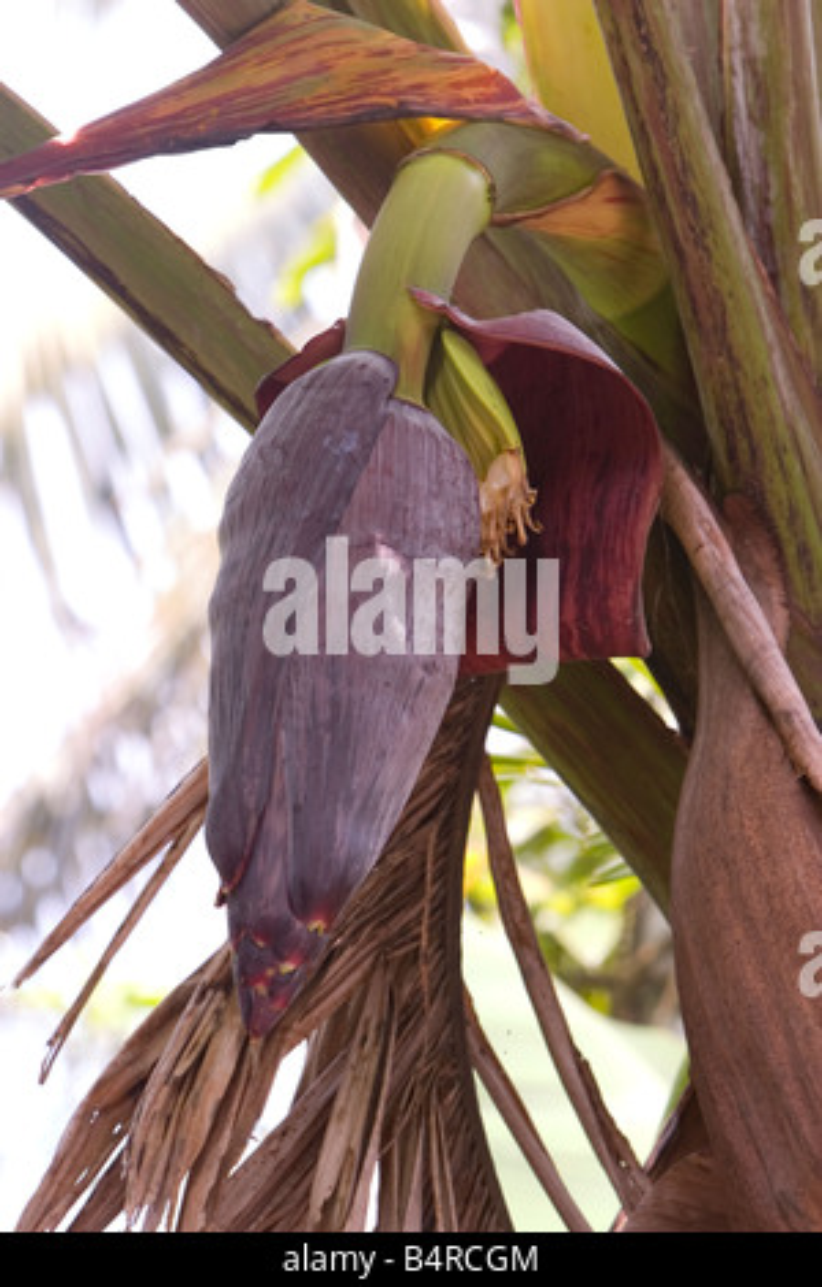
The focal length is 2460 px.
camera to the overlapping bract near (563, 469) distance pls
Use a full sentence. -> Relative to the camera, the overlapping bract near (563, 469) sits at a depth of 103.8 cm.
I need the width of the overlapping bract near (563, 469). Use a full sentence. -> A grasp on the overlapping bract near (563, 469) requires a jaw opening of about 11.6 cm.
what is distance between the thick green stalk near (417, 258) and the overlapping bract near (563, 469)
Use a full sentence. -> Taking depth into account, the thick green stalk near (417, 258) and the overlapping bract near (563, 469) are 12.6 cm apart.
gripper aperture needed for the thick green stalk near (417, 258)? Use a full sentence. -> To fit around the thick green stalk near (417, 258), the fingers should spread 3.6 cm.
